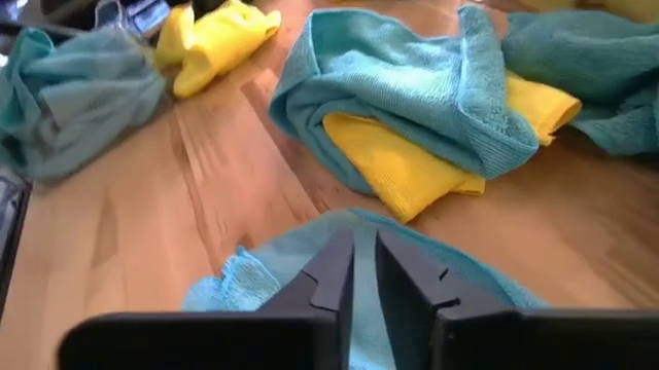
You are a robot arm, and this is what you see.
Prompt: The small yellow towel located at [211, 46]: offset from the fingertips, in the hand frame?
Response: left by 0.166 metres, up by 0.073 metres, forward by 0.347 metres

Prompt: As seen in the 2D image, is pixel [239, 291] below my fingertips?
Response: yes

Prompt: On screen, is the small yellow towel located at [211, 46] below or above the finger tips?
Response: above

